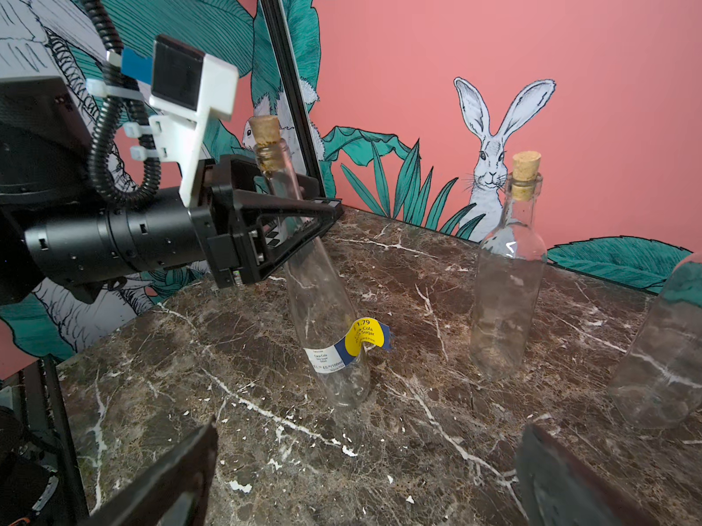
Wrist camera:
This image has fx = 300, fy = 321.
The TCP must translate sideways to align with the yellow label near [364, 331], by 0.3 centimeters left.
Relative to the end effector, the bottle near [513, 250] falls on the right.
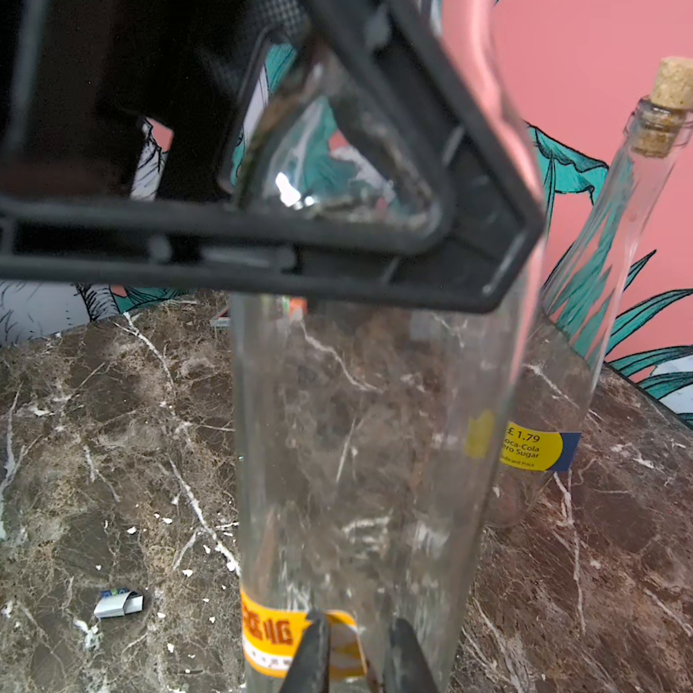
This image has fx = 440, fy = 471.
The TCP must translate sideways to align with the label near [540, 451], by 13.7 centimeters right.
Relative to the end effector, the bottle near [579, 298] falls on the right.
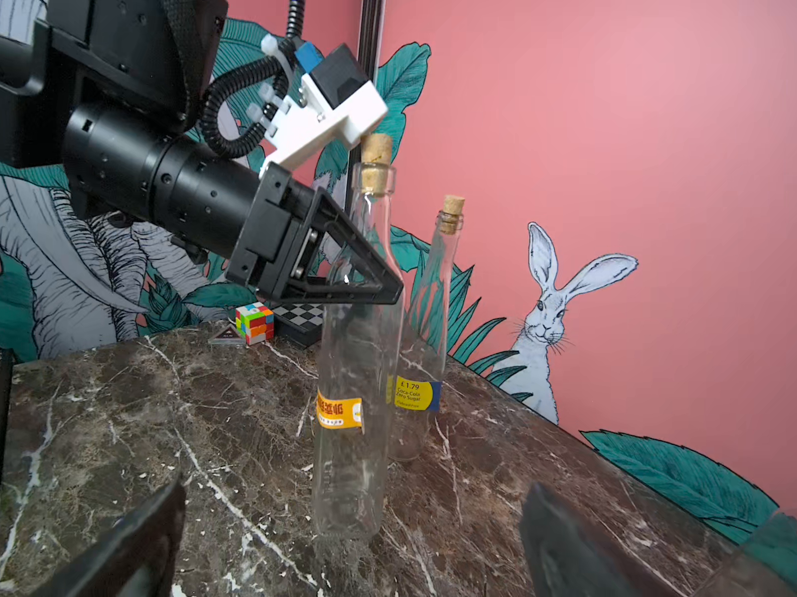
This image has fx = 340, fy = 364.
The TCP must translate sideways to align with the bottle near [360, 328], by 0.5 centimeters right.
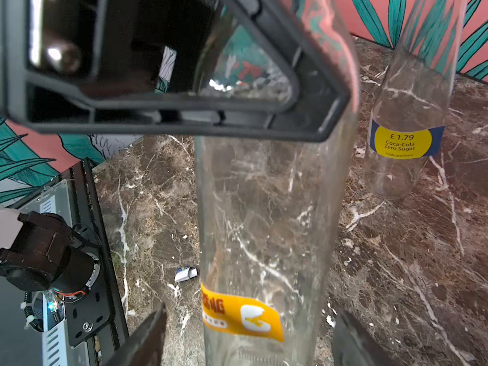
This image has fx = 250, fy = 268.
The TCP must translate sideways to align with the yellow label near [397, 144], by 17.0 centimeters right.
